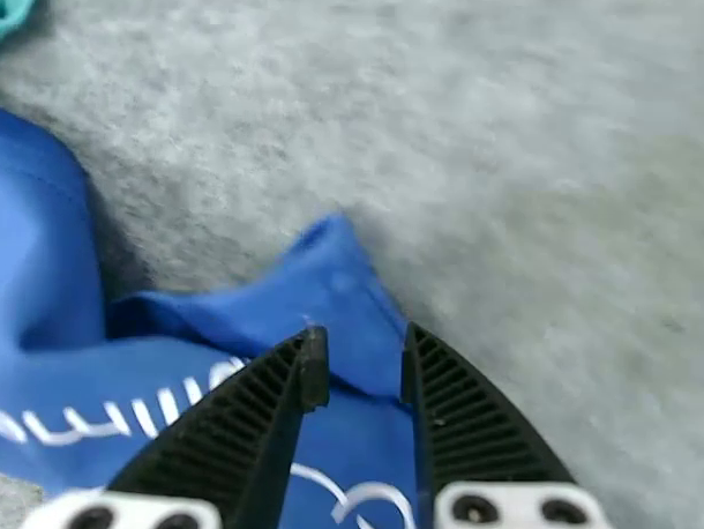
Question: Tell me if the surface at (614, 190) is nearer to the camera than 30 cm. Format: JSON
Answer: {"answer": true}

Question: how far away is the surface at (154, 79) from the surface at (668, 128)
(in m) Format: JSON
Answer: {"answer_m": 0.126}

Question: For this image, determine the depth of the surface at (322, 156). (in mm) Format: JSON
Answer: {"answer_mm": 134}

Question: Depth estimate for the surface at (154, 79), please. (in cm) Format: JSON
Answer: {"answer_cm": 12.7}

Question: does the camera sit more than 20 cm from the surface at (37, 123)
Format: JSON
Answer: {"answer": false}

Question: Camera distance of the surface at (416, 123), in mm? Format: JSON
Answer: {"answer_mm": 130}

